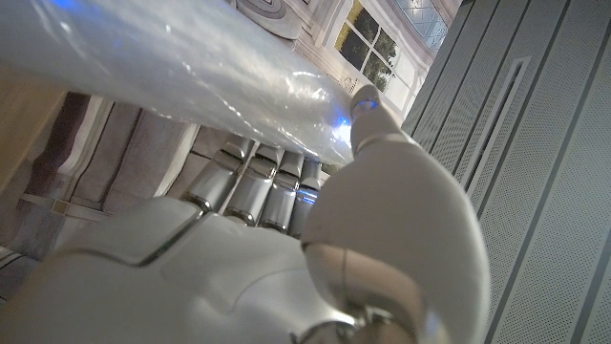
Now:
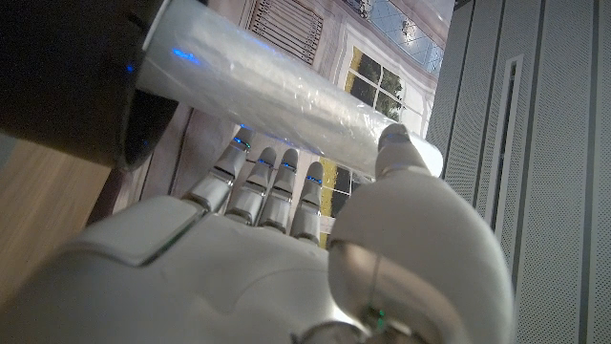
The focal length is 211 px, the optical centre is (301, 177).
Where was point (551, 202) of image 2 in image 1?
[511, 200]
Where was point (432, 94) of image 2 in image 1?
[426, 70]
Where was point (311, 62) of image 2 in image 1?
[308, 1]
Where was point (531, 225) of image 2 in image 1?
[488, 217]
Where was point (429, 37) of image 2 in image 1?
[436, 10]
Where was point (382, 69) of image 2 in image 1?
[379, 29]
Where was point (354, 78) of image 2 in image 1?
[349, 31]
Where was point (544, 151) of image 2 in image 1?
[520, 154]
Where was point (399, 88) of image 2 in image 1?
[393, 54]
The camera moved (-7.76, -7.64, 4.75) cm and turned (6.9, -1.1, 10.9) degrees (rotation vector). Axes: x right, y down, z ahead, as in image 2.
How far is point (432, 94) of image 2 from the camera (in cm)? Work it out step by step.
In image 1: (426, 70)
Lens distortion: small, but non-square pixels can throw off triangulation
Depth: about 83.9 cm
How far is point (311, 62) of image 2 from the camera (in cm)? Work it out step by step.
In image 1: (308, 1)
Lens distortion: small, but non-square pixels can throw off triangulation
Depth: about 59.2 cm
